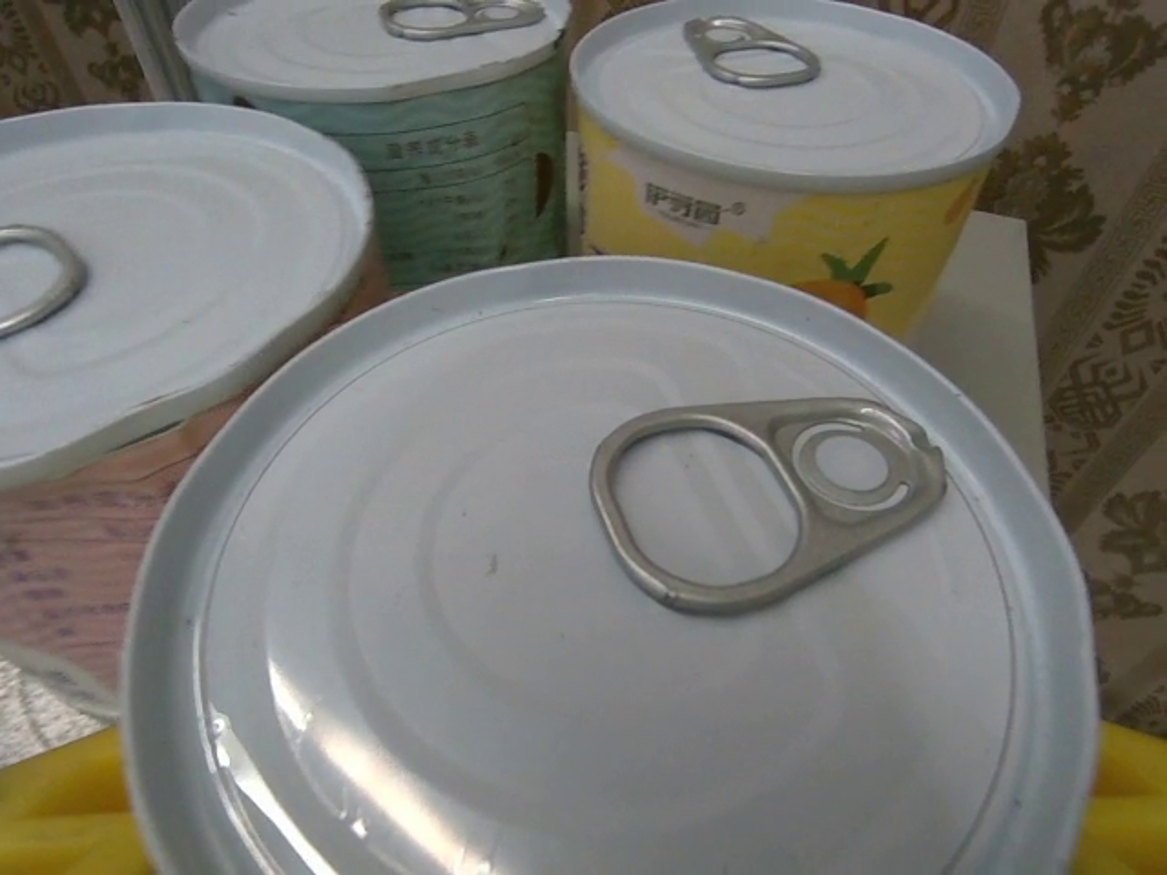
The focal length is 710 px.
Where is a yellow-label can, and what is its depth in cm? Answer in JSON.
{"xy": [803, 164], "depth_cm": 10.2}
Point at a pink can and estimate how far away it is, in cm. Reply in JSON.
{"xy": [148, 310], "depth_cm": 8.0}
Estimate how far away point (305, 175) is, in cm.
9.8
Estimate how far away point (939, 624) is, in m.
0.062
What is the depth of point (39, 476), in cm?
6.6
